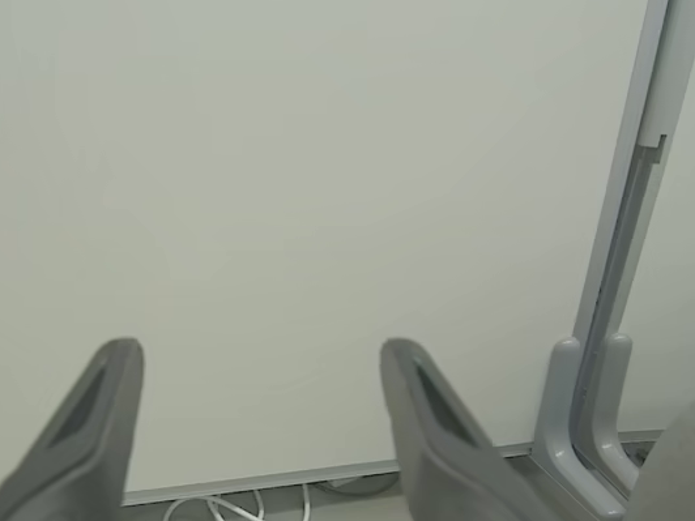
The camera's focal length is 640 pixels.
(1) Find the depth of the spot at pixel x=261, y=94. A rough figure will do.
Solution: 64 centimetres
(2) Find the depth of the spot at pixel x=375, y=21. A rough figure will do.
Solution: 66 centimetres
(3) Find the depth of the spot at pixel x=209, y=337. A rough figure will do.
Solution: 71 centimetres
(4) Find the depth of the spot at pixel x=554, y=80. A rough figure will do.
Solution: 73 centimetres
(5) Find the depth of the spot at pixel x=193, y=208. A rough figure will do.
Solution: 66 centimetres
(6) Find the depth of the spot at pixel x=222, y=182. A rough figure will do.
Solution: 66 centimetres
